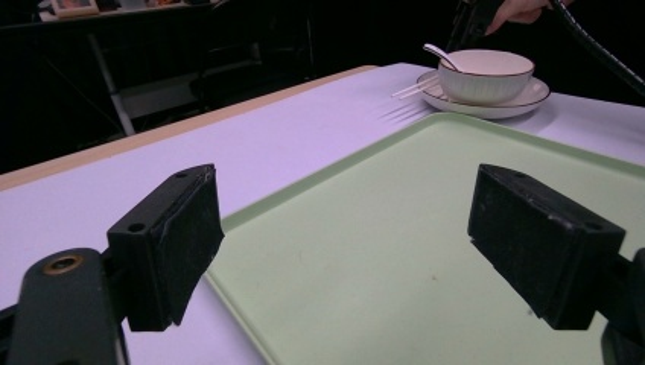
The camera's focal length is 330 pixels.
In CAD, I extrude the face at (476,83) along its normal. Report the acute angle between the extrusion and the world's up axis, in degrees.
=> 83
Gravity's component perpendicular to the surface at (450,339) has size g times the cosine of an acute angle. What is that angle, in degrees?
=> 1
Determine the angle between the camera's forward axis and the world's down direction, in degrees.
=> 57
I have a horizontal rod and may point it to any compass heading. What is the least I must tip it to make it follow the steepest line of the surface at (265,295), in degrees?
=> 0
